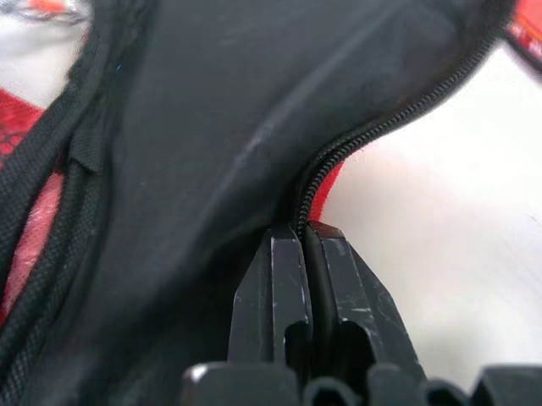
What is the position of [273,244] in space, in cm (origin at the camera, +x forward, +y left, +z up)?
(7.3, -0.1, -0.9)

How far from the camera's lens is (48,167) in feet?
0.296

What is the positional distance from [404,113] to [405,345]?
60 millimetres

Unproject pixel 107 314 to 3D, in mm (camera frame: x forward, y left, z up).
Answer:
(80, 39, -27)

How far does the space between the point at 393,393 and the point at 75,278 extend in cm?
7.6

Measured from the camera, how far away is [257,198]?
0.092 meters

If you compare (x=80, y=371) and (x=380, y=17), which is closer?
(x=80, y=371)

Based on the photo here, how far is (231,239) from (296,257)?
0.026 m

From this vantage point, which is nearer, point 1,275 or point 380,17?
point 1,275

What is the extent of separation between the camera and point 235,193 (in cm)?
9.0

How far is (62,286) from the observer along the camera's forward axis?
0.270 ft

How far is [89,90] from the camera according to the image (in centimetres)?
10.3

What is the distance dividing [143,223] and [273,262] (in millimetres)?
40

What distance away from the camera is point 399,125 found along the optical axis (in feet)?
0.297

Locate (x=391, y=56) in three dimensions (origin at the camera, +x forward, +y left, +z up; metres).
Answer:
(0.105, -0.038, 0.047)

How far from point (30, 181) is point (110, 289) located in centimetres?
3.7

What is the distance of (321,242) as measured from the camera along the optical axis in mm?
73

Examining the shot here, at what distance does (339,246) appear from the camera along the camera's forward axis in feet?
0.238

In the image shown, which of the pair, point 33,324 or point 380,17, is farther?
point 380,17

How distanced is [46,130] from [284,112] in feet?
0.224

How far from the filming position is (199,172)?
3.63 inches
